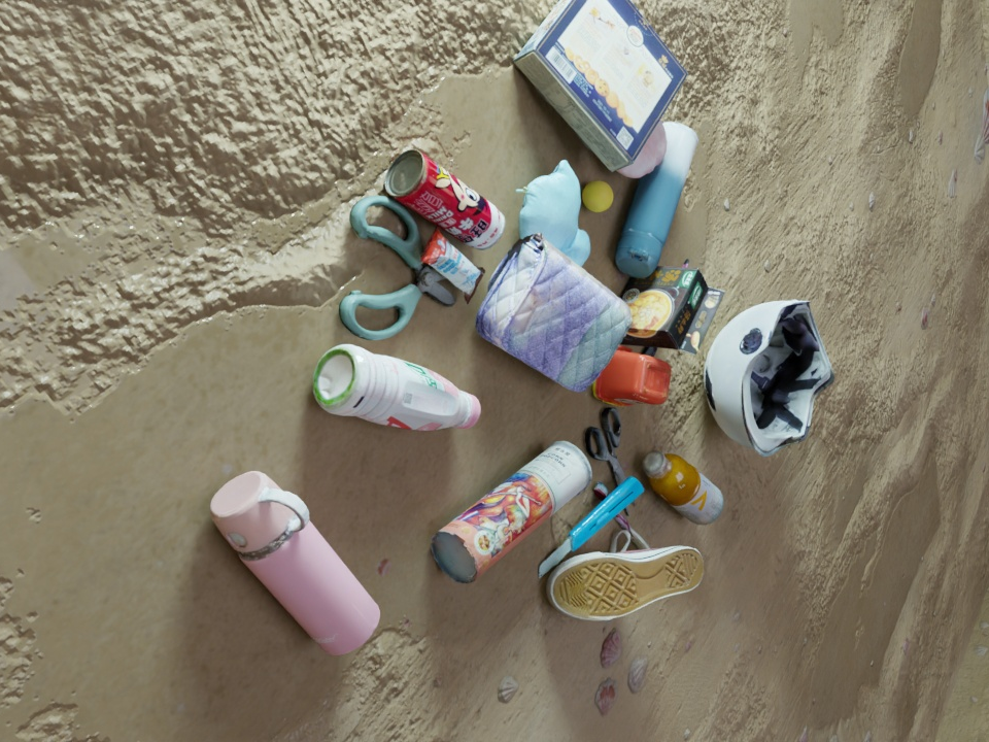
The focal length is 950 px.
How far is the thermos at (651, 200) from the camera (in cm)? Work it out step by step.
Edges: (681, 123), (630, 277)
True size across the view: about 22.5 cm
Apparent size = sqrt((681 - 630)^2 + (277 - 123)^2) = 162 px
Distance from the camera = focal length * true size / apparent size = 950 * 22.5 / 162 = 131.9 cm
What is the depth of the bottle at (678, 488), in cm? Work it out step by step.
Edges: (645, 455), (718, 517)
True size across the view: about 14.4 cm
Apparent size = sqrt((718 - 645)^2 + (517 - 455)^2) = 96 px
Distance from the camera = focal length * true size / apparent size = 950 * 14.4 / 96 = 142.5 cm
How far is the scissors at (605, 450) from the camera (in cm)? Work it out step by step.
Edges: (606, 406), (615, 485)
True size across the view: about 11.2 cm
Apparent size = sqrt((615 - 606)^2 + (485 - 406)^2) = 80 px
Distance from the camera = focal length * true size / apparent size = 950 * 11.2 / 80 = 133.0 cm
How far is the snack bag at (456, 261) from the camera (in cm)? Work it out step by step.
Edges: (426, 243), (476, 287)
True size across the view: about 7.0 cm
Apparent size = sqrt((476 - 426)^2 + (287 - 243)^2) = 67 px
Distance from the camera = focal length * true size / apparent size = 950 * 7.0 / 67 = 99.3 cm
